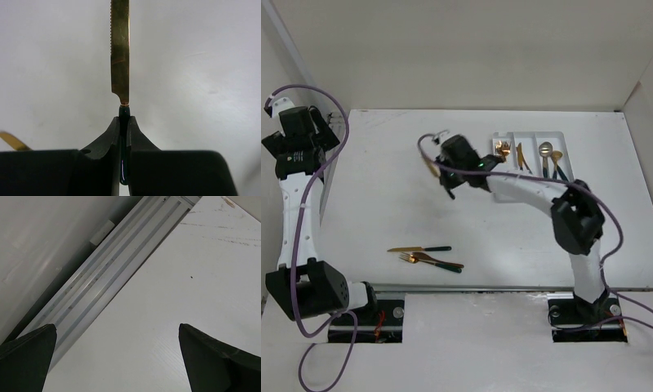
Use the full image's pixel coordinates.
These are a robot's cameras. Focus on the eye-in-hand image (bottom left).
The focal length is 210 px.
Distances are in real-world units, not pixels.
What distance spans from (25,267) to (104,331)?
0.606 feet

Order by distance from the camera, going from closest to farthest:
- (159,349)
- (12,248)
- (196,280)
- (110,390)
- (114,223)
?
(12,248) → (110,390) → (159,349) → (196,280) → (114,223)

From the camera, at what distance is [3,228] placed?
0.25 metres

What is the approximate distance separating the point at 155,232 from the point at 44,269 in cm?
25.8

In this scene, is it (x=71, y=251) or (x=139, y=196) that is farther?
(x=139, y=196)

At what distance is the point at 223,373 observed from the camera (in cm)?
8.4

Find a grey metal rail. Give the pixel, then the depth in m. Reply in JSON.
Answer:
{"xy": [112, 276], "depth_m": 0.453}

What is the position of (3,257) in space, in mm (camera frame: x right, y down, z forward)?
(-173, -50, 278)

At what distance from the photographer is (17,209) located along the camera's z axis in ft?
0.82

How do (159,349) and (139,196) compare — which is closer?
(159,349)

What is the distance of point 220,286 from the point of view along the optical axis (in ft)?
1.48

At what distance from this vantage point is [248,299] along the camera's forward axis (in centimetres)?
45.0

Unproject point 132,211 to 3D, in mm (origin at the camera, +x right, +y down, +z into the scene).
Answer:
(5, -198, 513)

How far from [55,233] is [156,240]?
8.68 inches

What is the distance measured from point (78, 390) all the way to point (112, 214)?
1.386 ft

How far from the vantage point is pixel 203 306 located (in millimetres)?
439

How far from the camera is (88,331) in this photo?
0.41 m

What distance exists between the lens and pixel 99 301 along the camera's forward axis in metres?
0.43
